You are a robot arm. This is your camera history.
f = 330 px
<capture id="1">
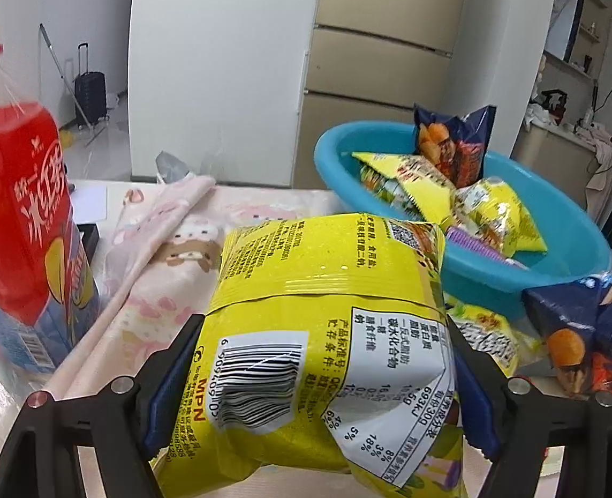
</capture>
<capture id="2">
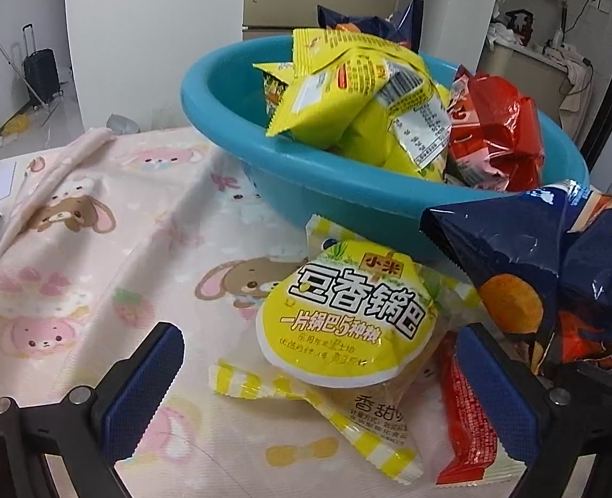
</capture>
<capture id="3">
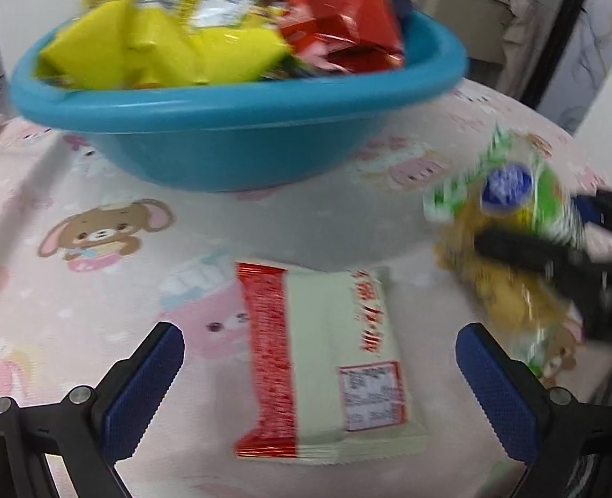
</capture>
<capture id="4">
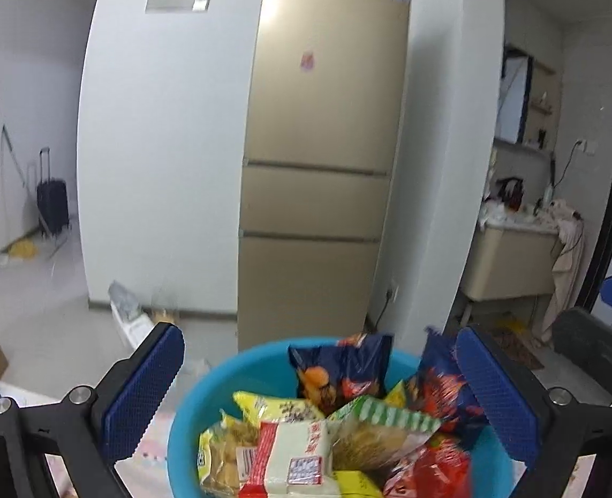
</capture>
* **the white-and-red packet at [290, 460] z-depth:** 215 mm
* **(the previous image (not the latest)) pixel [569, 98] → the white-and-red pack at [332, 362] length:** 2157 mm
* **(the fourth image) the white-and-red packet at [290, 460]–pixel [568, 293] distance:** 2080 mm
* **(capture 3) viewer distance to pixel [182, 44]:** 117 mm
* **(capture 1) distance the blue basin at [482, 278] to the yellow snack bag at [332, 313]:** 147 mm
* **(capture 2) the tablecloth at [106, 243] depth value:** 212 mm
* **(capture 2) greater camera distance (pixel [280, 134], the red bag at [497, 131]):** the red bag at [497, 131]
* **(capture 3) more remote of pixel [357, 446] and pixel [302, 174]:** pixel [302, 174]
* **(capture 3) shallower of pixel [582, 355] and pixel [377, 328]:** pixel [377, 328]
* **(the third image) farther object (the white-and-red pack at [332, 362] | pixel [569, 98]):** pixel [569, 98]
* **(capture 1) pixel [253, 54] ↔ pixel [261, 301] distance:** 1653 mm
